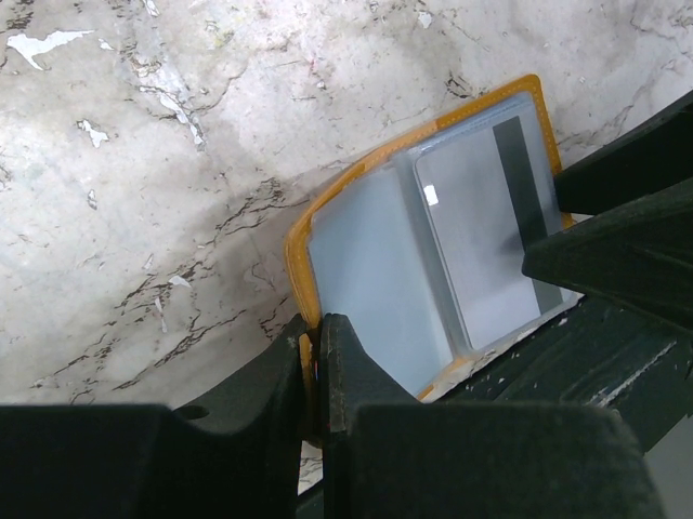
Query: In the actual world, the surface at column 35, row 328 is how far from the surface at column 144, row 117? Use centimetres. Tell me briefly.
Result: Approximately 7.0 cm.
Query: Looking at this photo, would you say the surface at column 245, row 488 is nearer to the camera than the surface at column 35, row 328?
Result: Yes.
Query: what is distance of the surface at column 178, row 277 to the camera
Use centimetres. Answer in a sentence.
Result: The camera is 15.2 cm from the surface at column 178, row 277.
Query: Say which is more distant from the camera: the surface at column 381, row 161 or the surface at column 94, row 398. Tell me briefly.
Result: Probably the surface at column 381, row 161.
Query: Distance of the surface at column 454, row 24 from the lens? Use centimetres. Tell me briefly.
Result: Close to 18.8 cm.
Query: I'd like to know the distance between the surface at column 381, row 161 and the surface at column 94, row 398. Use centimetres. Answer in a sentence.
Result: I get 12.5 cm.
Query: So is the surface at column 144, row 117 further from the camera than 31 cm, would you say?
Result: No.
